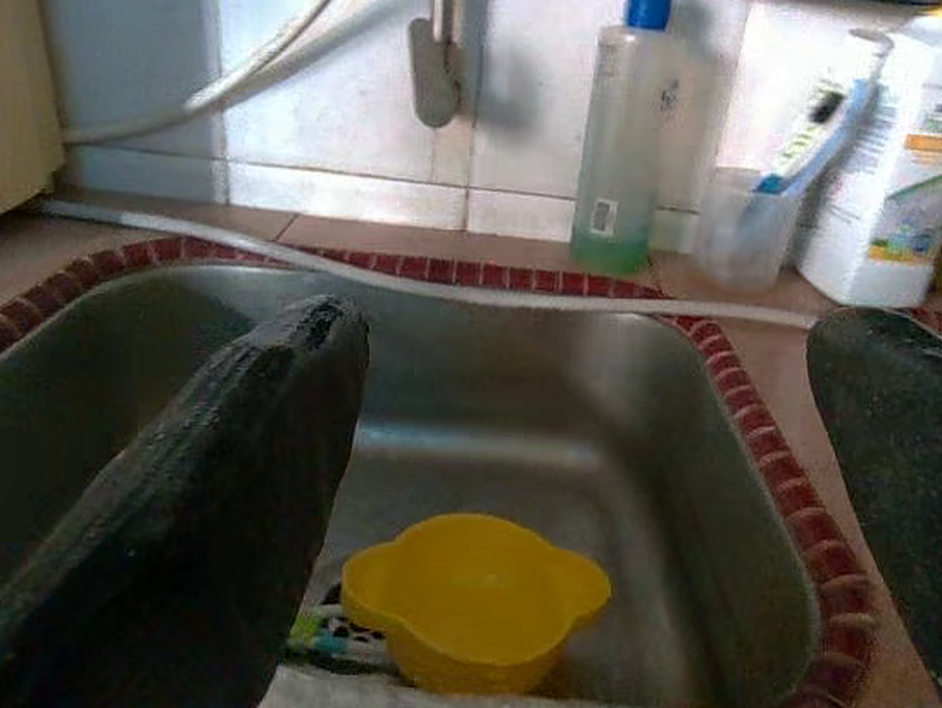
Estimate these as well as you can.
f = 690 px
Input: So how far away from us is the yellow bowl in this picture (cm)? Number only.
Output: 37.7
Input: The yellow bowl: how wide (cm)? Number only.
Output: 10.8
